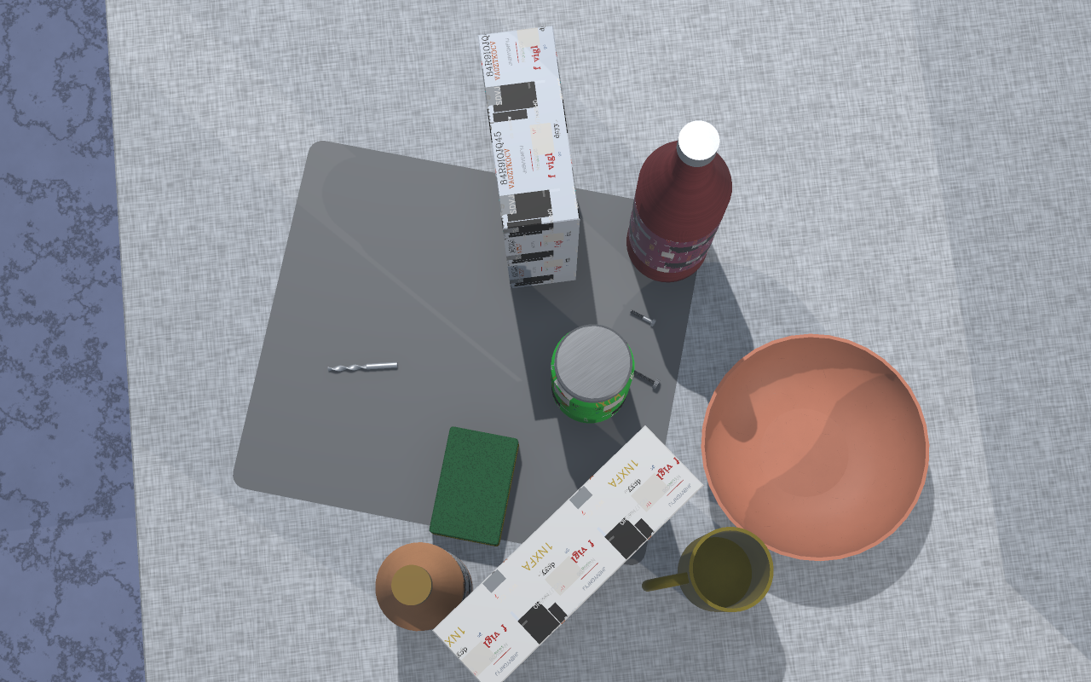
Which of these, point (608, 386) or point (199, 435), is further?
point (199, 435)

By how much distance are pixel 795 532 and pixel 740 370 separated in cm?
15.1

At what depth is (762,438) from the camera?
1.324 m

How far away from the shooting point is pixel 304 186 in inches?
54.04

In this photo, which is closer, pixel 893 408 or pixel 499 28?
pixel 893 408

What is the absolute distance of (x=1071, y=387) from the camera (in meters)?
1.335

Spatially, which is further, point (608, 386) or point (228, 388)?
point (228, 388)

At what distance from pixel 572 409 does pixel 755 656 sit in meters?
0.274

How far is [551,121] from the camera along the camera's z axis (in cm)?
115.8

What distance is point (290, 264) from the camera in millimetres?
1359

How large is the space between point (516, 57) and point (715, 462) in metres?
0.396

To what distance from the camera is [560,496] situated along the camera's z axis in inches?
51.93

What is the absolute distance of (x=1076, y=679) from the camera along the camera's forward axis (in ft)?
4.226

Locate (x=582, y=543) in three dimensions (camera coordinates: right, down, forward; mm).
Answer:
(25, 138, 1002)

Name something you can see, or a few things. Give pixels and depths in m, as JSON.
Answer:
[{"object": "jar", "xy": [591, 373], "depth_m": 1.207}]

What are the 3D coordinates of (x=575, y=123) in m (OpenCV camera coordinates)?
(0.029, -0.205, 1.383)

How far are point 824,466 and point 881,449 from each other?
0.173 feet

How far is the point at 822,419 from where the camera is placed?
4.352ft
